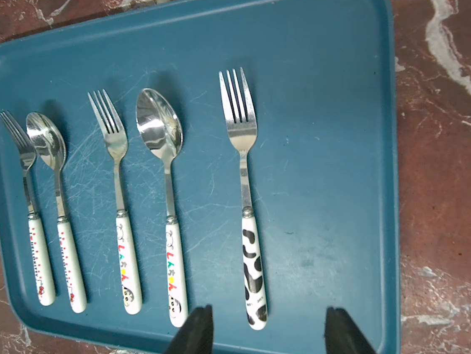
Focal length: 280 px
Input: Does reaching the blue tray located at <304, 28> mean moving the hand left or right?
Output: That's right.
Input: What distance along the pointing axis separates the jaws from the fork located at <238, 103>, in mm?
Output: 144 mm in the pointing direction.
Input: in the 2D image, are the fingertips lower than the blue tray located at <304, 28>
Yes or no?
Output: Yes.
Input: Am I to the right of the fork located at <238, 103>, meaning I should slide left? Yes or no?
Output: Yes
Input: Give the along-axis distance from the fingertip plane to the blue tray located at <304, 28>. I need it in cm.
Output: Approximately 14.9 cm.
